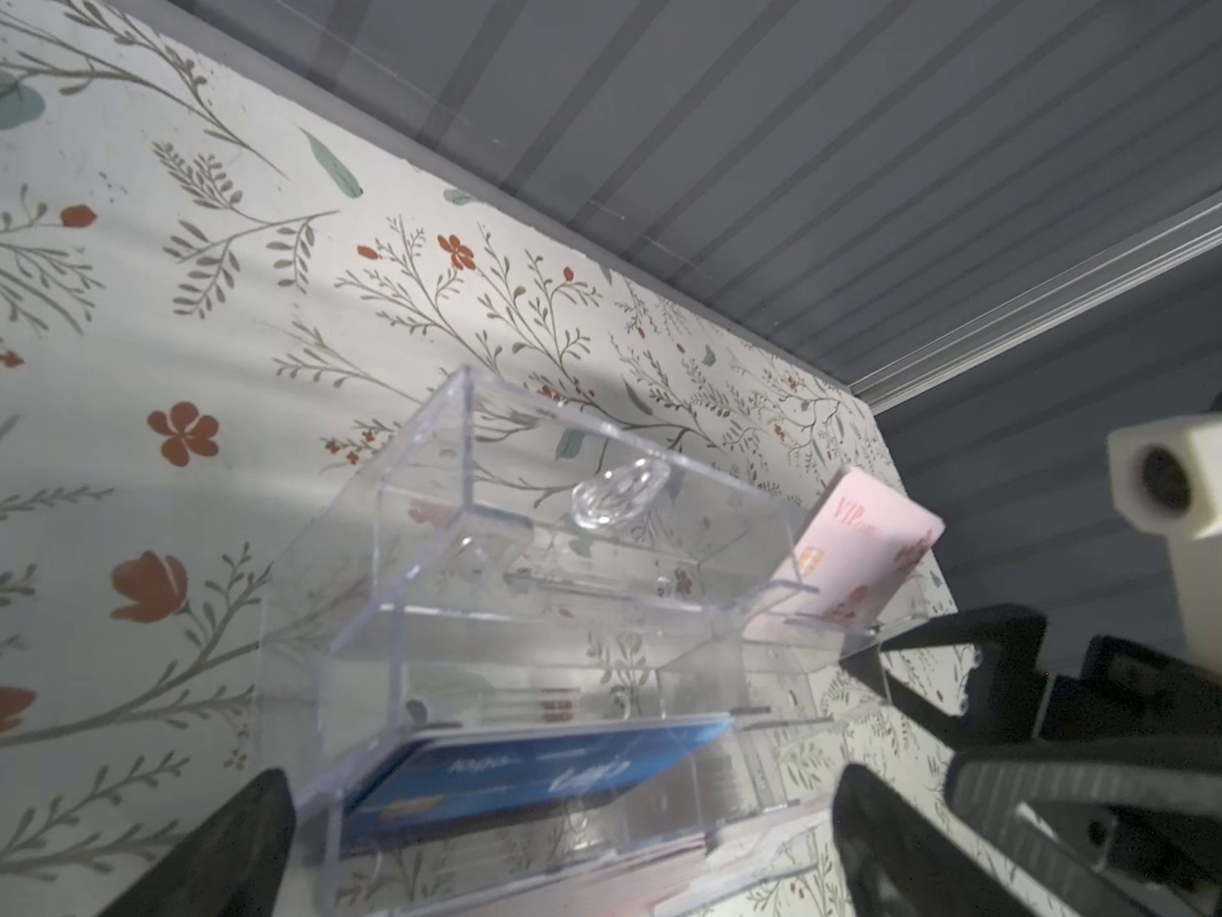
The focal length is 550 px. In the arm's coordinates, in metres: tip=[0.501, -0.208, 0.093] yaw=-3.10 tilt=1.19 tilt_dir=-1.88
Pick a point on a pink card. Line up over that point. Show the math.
Pink card: pixel (870, 534)
Where the gripper would land: (383, 829)
Error right in the picture ≈ 0.106 m
Error up in the picture ≈ 0.074 m
Picture right, in the arm's axes = (cos(yaw), sin(yaw)) = (cos(-3.10), sin(-3.10)) = (-0.999, -0.042)
Picture up, in the arm's axes = (-sin(yaw), cos(yaw)) = (0.042, -0.999)
Move = error right * picture right + error up * picture up = 0.106 * (-0.999, -0.042) + 0.074 * (0.042, -0.999) = (-0.103, -0.078) m
New position = tip + move = (0.501, -0.208) + (-0.103, -0.078) = (0.398, -0.286) m
Length of the move = sqrt((-0.103)^2 + (-0.078)^2) = 0.129 m
Lined up to begin with (within 0.02 m)? 0.129 >= 0.02, so no
